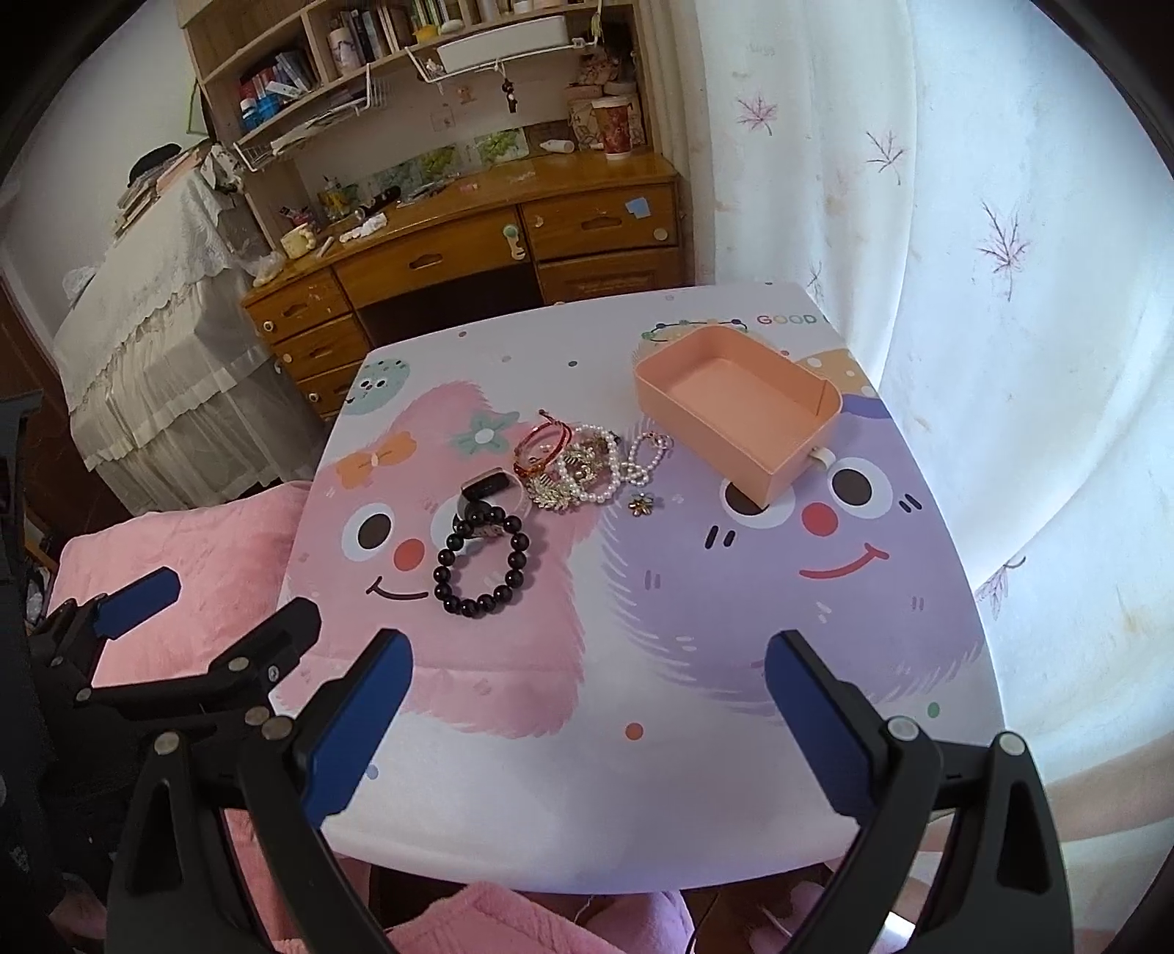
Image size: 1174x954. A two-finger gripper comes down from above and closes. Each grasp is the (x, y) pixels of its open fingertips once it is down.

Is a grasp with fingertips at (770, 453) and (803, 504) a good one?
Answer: Yes

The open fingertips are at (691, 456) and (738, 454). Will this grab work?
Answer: No

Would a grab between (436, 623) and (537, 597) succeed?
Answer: No

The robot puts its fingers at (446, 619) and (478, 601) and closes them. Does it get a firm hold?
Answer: No

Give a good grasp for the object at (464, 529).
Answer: [[500, 553], [535, 522]]

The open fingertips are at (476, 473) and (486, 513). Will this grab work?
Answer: Yes

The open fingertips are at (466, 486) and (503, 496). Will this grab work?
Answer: No

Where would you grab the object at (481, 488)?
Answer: [[490, 465], [495, 512]]

